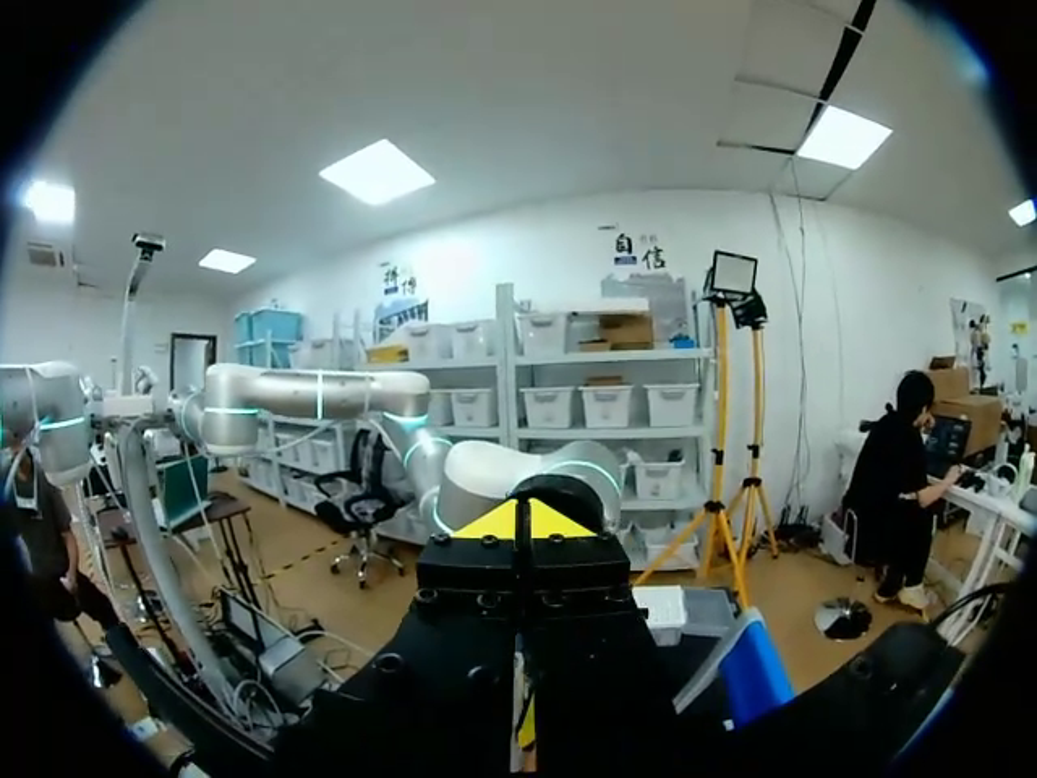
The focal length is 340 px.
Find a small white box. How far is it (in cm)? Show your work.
Pixel: (548, 406)
Edges: (525, 407), (571, 407)
Size in the image = 571 - 525 = 46 px
Physical size: about 25.2 cm
Depth = focal length * physical size / size in the image = 340 * 25.2 / 46 = 186.3 cm
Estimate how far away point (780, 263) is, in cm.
189.3
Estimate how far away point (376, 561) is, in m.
1.978
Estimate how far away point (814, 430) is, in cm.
181.1
